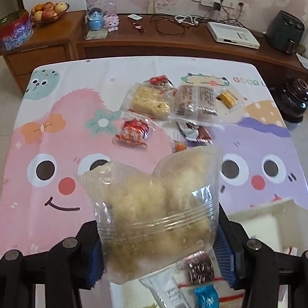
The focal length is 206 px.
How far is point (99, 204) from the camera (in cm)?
8.3
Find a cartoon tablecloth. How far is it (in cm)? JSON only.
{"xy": [54, 140], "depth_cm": 38.1}
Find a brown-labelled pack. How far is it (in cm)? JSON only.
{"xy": [199, 104], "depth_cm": 38.7}
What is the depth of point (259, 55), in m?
1.140
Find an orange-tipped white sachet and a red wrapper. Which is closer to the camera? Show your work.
Orange-tipped white sachet: at (172, 301), depth ~ 25.0 cm
Red wrapper: at (132, 134), depth ~ 37.1 cm
Comparison: 25.0 < 37.1
Closer: orange-tipped white sachet
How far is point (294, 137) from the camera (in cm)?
131.4
